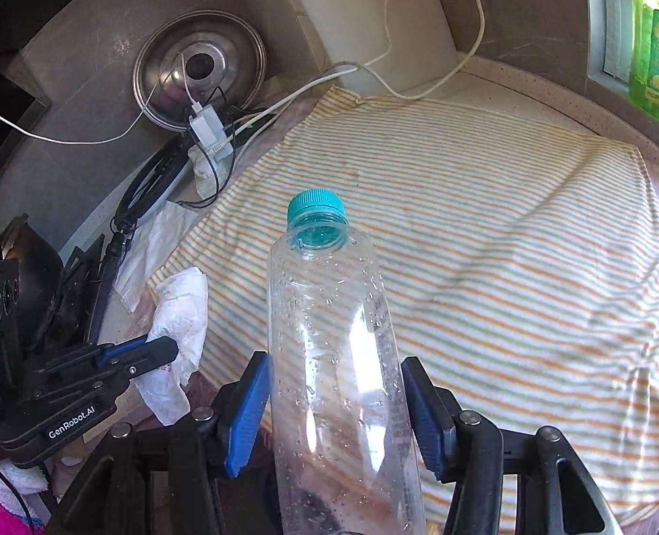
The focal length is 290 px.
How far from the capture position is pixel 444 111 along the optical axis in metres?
0.35

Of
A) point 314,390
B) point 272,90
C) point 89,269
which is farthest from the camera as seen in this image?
point 272,90

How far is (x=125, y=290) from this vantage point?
371 millimetres

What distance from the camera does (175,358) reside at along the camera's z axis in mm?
174

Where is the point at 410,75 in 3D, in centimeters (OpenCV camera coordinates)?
(14.5, -35.3, 43.4)

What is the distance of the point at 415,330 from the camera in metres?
0.19

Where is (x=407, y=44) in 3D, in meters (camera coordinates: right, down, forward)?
(0.137, -0.403, 0.393)

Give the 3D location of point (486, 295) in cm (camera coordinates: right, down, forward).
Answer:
(11.4, 1.9, 18.9)

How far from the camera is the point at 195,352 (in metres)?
0.18

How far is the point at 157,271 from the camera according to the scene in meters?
0.34

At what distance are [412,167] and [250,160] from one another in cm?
25.4

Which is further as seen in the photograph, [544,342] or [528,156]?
[528,156]

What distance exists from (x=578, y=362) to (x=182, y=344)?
272 mm

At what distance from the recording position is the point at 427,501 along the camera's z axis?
0.12 m

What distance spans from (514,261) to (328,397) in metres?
0.19

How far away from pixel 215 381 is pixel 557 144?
1.577 feet

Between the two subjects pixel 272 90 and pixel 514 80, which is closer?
pixel 514 80

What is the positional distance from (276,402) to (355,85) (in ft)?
1.56

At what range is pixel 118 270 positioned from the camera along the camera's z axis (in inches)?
15.99

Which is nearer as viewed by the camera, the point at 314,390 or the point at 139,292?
the point at 314,390

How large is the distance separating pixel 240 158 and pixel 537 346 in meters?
0.47

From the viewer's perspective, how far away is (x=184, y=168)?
1.447 feet

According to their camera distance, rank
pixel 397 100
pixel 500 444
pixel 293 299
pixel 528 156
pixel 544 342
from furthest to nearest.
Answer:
pixel 397 100, pixel 528 156, pixel 544 342, pixel 293 299, pixel 500 444
